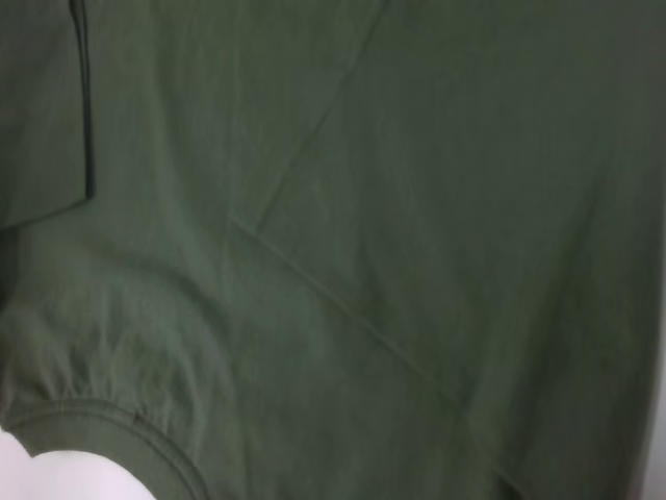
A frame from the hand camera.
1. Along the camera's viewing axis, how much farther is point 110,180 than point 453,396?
139 mm.
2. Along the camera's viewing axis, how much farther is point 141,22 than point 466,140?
136 mm.
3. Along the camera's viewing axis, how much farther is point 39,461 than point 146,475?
60 mm.
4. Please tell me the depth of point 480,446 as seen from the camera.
214 mm.
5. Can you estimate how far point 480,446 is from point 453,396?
18 mm.
